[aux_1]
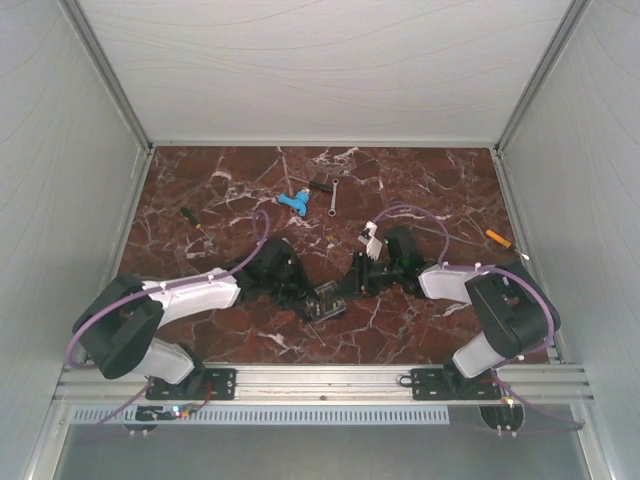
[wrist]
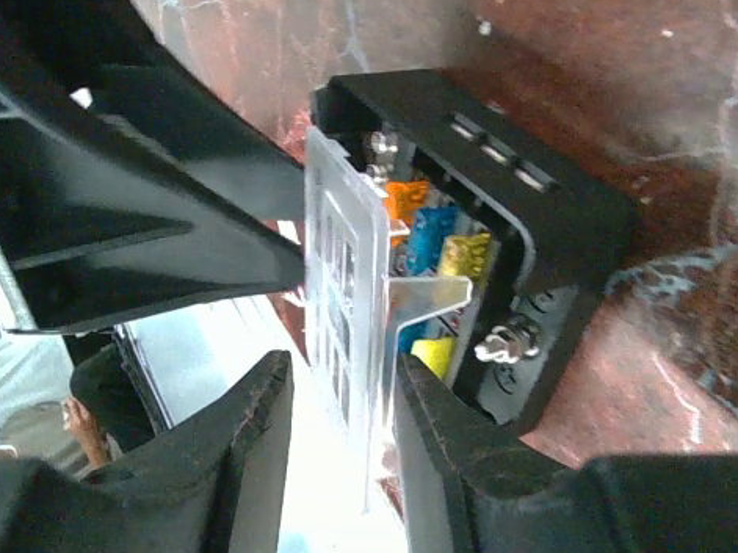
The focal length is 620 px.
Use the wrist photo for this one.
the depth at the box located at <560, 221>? About 12.9 cm.
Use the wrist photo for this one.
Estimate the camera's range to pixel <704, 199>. About 12.4 cm.
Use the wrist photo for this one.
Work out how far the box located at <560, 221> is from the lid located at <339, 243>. About 5.5 cm.
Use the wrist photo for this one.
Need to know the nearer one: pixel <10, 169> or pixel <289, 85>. Pixel <10, 169>.
